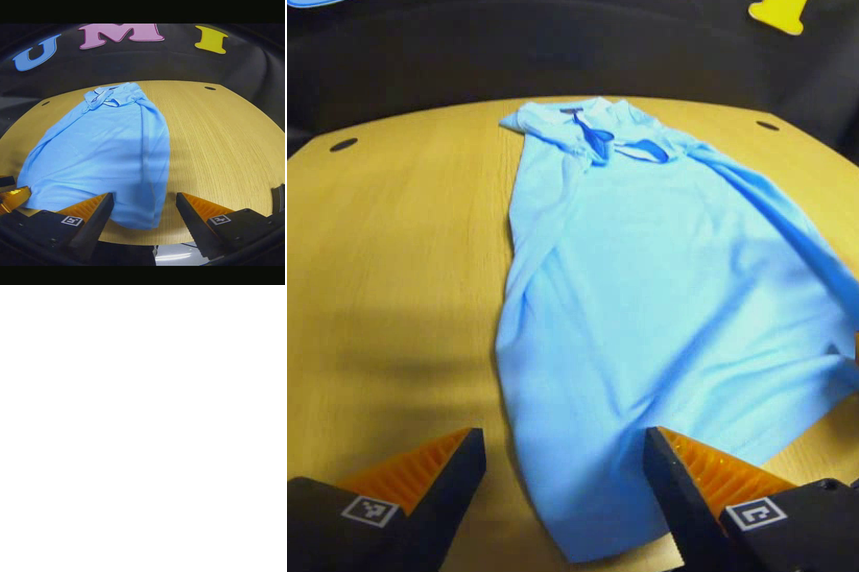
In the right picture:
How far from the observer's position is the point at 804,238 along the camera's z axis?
9.65 inches

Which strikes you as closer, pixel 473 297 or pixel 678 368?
pixel 678 368

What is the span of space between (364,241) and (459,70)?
452 mm

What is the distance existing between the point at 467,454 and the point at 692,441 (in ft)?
0.299

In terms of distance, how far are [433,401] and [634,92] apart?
0.699 metres

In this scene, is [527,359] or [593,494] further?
[527,359]

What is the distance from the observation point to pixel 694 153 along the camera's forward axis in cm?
35.9

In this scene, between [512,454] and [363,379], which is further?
[363,379]

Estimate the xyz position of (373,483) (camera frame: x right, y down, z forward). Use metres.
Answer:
(-0.064, 0.071, 0.075)

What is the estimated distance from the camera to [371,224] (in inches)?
10.44

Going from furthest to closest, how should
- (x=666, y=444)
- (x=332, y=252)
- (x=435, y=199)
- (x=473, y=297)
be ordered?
(x=435, y=199) → (x=332, y=252) → (x=473, y=297) → (x=666, y=444)

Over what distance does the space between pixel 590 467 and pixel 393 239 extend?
23.7cm

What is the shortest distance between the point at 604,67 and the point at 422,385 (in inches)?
25.66

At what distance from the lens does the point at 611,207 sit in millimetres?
279

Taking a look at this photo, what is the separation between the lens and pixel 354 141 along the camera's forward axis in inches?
17.17

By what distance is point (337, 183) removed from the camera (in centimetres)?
33.0

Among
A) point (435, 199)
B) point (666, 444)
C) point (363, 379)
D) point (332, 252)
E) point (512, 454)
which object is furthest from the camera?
point (435, 199)

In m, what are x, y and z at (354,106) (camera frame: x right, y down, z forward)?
(-0.426, -0.394, 0.460)

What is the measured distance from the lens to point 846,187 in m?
0.375

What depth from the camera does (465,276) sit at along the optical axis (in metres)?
0.221

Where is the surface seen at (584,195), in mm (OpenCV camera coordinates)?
(10, -91, 290)

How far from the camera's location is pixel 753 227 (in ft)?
0.876

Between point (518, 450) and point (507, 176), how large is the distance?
28.1cm
